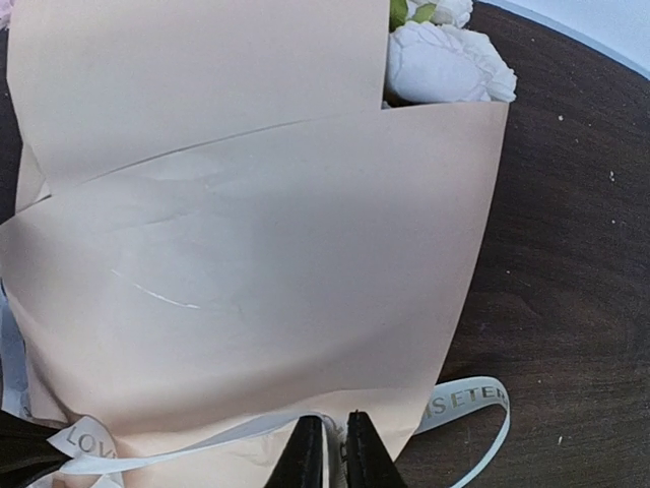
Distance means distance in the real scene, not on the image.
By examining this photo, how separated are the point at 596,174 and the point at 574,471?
0.691 ft

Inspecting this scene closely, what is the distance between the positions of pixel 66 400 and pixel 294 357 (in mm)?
131

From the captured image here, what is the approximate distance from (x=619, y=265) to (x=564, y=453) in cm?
13.4

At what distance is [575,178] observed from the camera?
0.630 feet

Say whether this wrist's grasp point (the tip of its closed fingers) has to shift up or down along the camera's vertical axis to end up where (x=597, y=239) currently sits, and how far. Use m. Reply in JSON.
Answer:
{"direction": "up", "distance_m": 0.056}

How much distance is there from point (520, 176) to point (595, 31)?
21.9 centimetres

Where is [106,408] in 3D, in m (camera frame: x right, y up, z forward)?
(-0.111, -0.083, 0.132)

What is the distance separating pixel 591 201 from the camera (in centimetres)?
18.9

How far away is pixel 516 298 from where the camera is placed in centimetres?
17.7

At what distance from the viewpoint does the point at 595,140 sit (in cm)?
19.9

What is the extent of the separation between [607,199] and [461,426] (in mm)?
186

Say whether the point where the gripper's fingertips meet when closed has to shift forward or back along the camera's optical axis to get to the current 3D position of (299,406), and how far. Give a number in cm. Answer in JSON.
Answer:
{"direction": "forward", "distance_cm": 4.2}

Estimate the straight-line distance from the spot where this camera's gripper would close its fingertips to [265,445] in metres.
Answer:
0.068

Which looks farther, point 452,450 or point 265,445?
point 452,450

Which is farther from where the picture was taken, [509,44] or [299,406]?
[509,44]

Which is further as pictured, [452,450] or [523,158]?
[523,158]

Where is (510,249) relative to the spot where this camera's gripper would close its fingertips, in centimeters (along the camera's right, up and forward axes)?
(10.3, 5.0, 8.9)

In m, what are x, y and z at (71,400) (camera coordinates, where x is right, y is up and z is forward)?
(-0.135, -0.083, 0.131)

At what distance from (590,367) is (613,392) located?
37 mm

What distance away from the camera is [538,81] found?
20.5 cm

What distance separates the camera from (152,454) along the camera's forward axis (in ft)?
0.444

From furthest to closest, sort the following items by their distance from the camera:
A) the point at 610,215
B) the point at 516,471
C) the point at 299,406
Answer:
the point at 610,215 > the point at 516,471 > the point at 299,406

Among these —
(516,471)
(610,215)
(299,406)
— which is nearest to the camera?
(299,406)

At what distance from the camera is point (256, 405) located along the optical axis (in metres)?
0.133

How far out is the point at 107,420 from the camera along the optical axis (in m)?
0.134

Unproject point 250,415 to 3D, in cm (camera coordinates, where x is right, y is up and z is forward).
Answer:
(-3.4, -7.5, 13.3)

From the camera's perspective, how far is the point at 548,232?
0.604 feet
